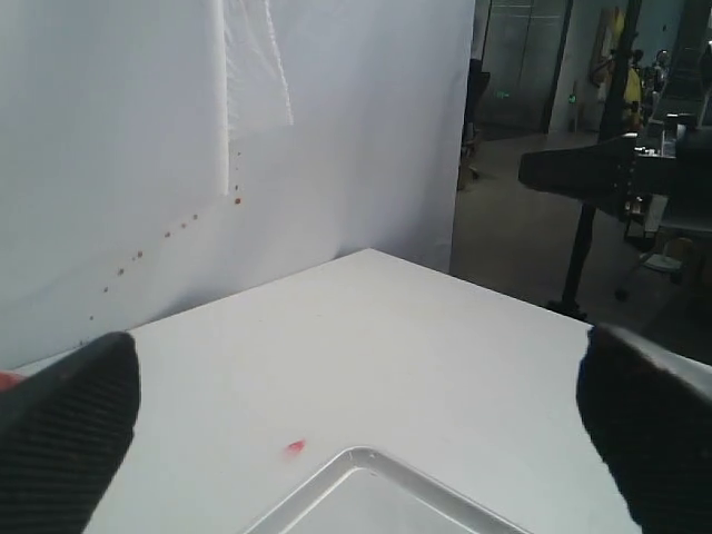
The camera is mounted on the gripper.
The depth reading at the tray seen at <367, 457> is 48 cm.
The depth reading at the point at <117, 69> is 57 cm.
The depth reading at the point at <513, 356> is 68 cm.
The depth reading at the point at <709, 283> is 266 cm.
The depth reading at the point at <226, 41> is 64 cm.
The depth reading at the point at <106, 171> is 60 cm.
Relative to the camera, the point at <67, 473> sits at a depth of 8 cm.
